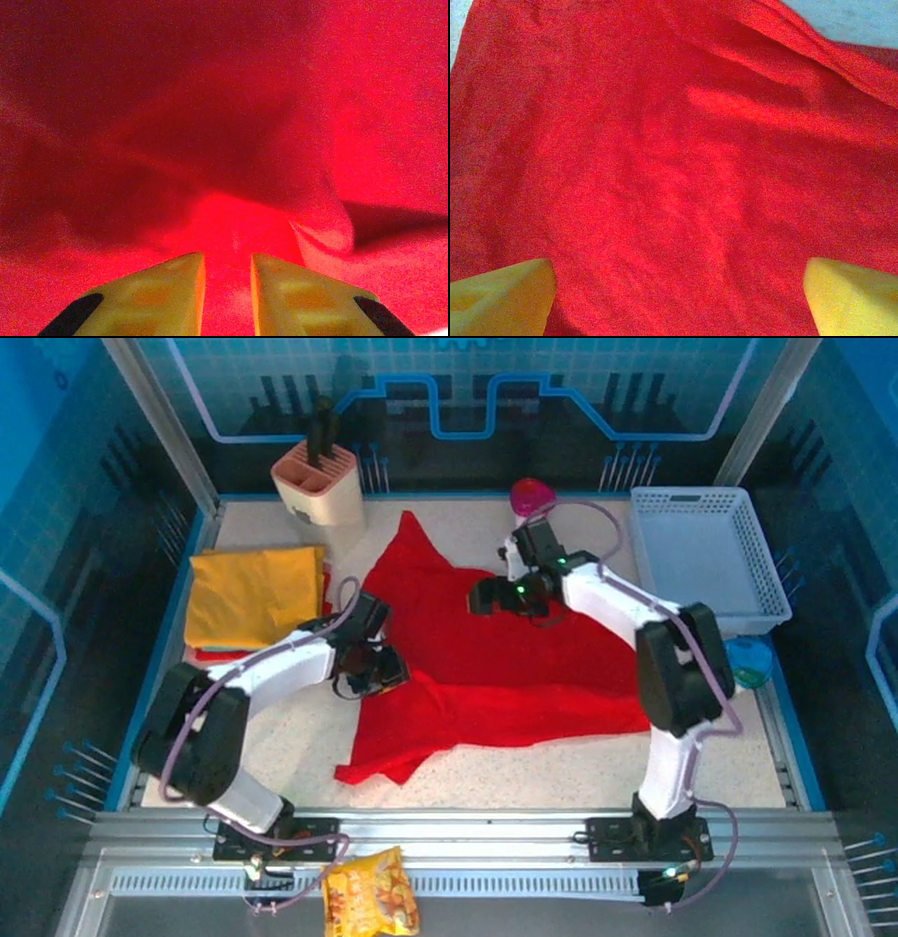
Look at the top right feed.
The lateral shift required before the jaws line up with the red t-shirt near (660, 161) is 0.4 in to the left.
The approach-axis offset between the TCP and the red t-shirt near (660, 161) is 3.6 in.
